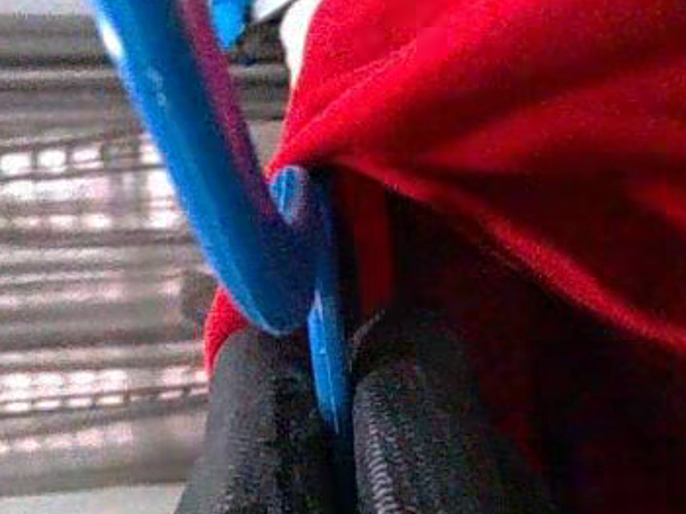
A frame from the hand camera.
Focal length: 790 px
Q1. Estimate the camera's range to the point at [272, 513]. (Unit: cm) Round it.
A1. roughly 6 cm

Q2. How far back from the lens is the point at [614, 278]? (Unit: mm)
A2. roughly 104 mm

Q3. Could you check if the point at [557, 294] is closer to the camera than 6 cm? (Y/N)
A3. N

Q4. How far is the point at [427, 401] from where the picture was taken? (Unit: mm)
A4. roughly 70 mm

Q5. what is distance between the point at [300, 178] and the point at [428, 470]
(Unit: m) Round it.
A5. roughly 0.03 m

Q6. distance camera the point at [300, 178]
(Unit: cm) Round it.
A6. roughly 8 cm

